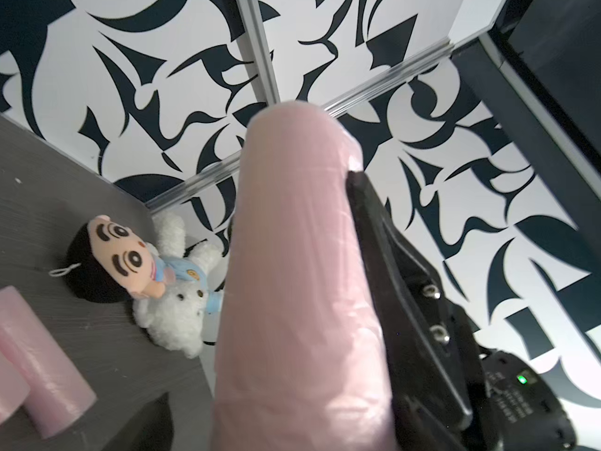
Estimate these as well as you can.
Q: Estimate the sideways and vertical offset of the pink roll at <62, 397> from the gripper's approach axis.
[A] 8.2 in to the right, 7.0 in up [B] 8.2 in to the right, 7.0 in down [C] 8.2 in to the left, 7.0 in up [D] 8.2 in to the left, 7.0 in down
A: [D] 8.2 in to the left, 7.0 in down
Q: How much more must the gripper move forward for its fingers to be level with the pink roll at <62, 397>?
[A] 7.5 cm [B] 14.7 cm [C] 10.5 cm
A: [B] 14.7 cm
